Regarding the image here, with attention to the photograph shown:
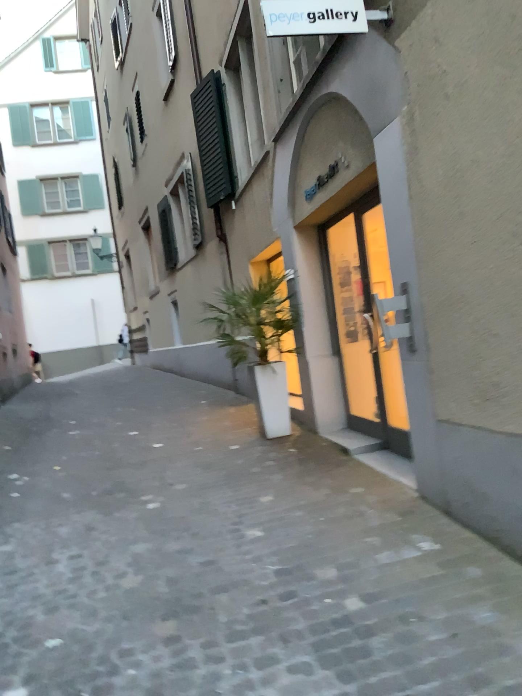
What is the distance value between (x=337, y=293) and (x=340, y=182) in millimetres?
1115

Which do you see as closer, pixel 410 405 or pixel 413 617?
pixel 413 617

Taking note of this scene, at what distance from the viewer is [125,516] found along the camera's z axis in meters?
3.76

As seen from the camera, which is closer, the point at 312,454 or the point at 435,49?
the point at 435,49

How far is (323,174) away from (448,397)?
218cm

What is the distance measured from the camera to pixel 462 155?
259cm

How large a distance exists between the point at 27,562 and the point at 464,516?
2366 millimetres

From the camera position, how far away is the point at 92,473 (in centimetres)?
493

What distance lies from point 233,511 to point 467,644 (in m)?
1.81

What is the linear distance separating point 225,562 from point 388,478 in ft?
4.94

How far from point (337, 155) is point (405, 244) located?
1211 mm

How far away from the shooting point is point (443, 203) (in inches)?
110

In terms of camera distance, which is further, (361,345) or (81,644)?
(361,345)

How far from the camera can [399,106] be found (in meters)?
3.13

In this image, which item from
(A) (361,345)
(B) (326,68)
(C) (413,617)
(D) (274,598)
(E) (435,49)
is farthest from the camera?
(A) (361,345)

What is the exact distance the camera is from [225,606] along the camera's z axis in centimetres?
250

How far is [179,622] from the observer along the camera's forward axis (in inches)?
94.8

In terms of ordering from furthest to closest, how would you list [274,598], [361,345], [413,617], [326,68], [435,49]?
1. [361,345]
2. [326,68]
3. [435,49]
4. [274,598]
5. [413,617]

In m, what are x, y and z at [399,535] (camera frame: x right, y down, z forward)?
(0.73, 1.02, 3.01)

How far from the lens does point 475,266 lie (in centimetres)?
258

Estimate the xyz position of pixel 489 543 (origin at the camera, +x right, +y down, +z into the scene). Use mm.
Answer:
(1085, 961, 2738)

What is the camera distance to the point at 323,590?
2545 mm

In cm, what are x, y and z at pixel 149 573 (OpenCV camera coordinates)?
(-55, 116, 288)
